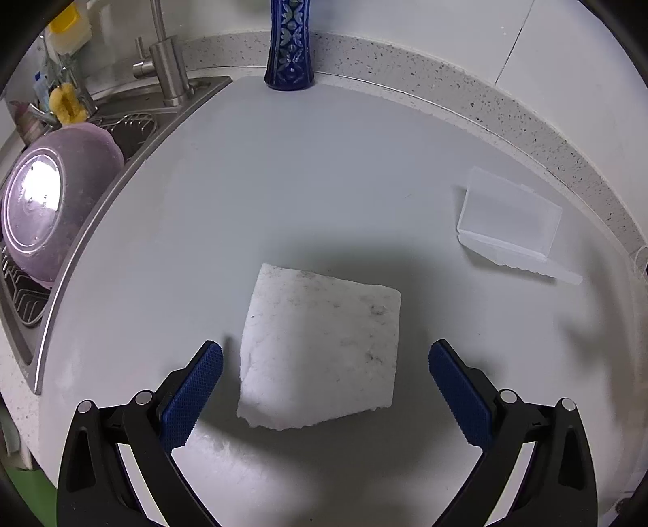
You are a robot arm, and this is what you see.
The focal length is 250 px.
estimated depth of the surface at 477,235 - 15.7 cm
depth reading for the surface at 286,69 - 18.8 cm
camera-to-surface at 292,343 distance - 9.7 cm
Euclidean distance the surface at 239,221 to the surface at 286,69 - 18.3 cm
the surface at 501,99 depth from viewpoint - 18.0 cm
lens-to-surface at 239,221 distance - 14.4 cm
